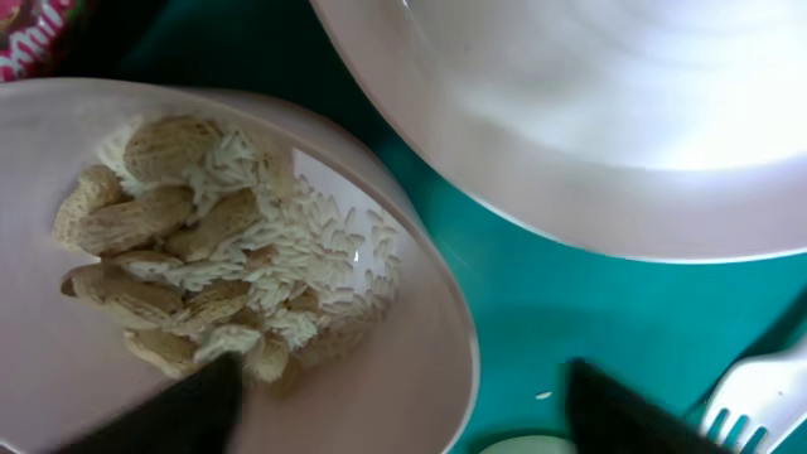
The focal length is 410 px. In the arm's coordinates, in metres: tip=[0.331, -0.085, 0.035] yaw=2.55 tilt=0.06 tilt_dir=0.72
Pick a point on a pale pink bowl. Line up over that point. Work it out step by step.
Pale pink bowl: pixel (416, 314)
Where the gripper would land: (403, 298)
Offset right in the image: about 0.003 m
Offset up in the image: about -0.001 m
Image right, in the arm's axes = (cos(yaw), sin(yaw)) = (cos(2.55), sin(2.55)) = (-0.830, 0.558)
Image up, in the arm's axes = (-sin(yaw), cos(yaw)) = (-0.558, -0.830)
Move = offset right * image right + offset up * image up = 0.003 * (-0.830, 0.558) + (-0.001) * (-0.558, -0.830) = (-0.002, 0.003) m
New position = tip + move = (0.331, -0.085) + (-0.002, 0.003) = (0.329, -0.082) m
Length of the move = sqrt((-0.002)^2 + 0.003^2) = 0.004 m
Lined up already (within 0.02 m)? 0.004 < 0.02, so yes
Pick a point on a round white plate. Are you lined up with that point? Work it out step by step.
Round white plate: pixel (593, 114)
Where the gripper would land: (403, 298)
Offset right in the image: about 0.045 m
Offset up in the image: about 0.053 m
Image right, in the arm's axes = (cos(yaw), sin(yaw)) = (cos(2.55), sin(2.55)) = (-0.830, 0.558)
Image up, in the arm's axes = (-sin(yaw), cos(yaw)) = (-0.558, -0.830)
Move = offset right * image right + offset up * image up = 0.045 * (-0.830, 0.558) + 0.053 * (-0.558, -0.830) = (-0.067, -0.019) m
New position = tip + move = (0.331, -0.085) + (-0.067, -0.019) = (0.264, -0.104) m
Length of the move = sqrt((-0.067)^2 + (-0.019)^2) = 0.070 m
Lined up (within 0.02 m)? 0.070 >= 0.02, so no
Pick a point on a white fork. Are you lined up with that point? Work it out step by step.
White fork: pixel (757, 386)
Where the gripper would land: (403, 298)
Offset right in the image: about 0.126 m
Offset up in the image: about -0.043 m
Image right, in the arm's axes = (cos(yaw), sin(yaw)) = (cos(2.55), sin(2.55)) = (-0.830, 0.558)
Image up, in the arm's axes = (-sin(yaw), cos(yaw)) = (-0.558, -0.830)
Move = offset right * image right + offset up * image up = 0.126 * (-0.830, 0.558) + (-0.043) * (-0.558, -0.830) = (-0.081, 0.106) m
New position = tip + move = (0.331, -0.085) + (-0.081, 0.106) = (0.250, 0.021) m
Length of the move = sqrt((-0.081)^2 + 0.106^2) = 0.133 m
Lined up (within 0.02 m)? 0.133 >= 0.02, so no
